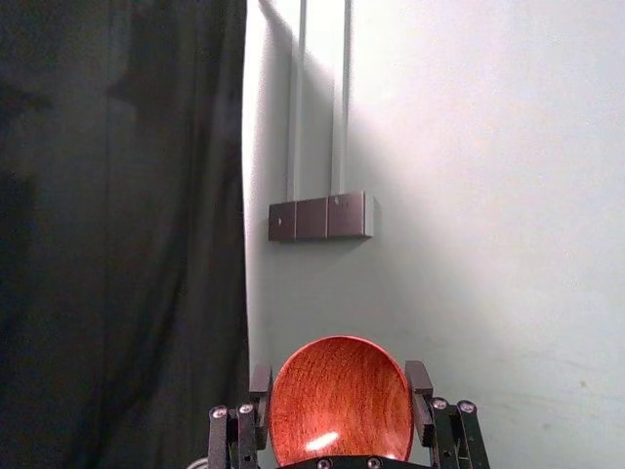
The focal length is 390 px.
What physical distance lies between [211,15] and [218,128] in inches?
11.90

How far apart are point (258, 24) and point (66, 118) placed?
1.810ft

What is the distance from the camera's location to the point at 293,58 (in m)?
0.961

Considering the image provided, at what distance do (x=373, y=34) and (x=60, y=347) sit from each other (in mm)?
882

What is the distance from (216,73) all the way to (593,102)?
801 millimetres

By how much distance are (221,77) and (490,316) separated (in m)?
0.824

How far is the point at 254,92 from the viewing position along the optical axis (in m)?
0.995

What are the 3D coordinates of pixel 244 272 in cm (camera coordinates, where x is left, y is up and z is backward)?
(15.6, -8.5, -89.0)

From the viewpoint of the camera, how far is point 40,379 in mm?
680

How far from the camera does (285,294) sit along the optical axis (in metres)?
0.900

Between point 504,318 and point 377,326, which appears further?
point 377,326

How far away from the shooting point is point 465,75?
688 mm

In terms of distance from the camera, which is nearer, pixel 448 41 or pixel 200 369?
pixel 448 41

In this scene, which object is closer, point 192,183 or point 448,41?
point 448,41

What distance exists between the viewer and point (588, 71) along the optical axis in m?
0.573

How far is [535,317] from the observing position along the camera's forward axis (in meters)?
0.581

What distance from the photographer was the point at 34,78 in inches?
28.27

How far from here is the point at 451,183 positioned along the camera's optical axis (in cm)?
68.4

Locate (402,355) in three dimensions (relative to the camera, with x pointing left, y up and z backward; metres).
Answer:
(-0.167, -0.221, -0.708)

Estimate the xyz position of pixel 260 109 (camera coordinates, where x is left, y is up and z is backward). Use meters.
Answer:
(0.133, 0.321, -0.983)

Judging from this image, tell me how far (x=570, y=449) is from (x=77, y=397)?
0.827 meters

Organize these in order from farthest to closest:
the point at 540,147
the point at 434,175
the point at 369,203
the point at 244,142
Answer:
1. the point at 244,142
2. the point at 369,203
3. the point at 434,175
4. the point at 540,147

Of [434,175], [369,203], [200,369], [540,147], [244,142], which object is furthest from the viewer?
[244,142]
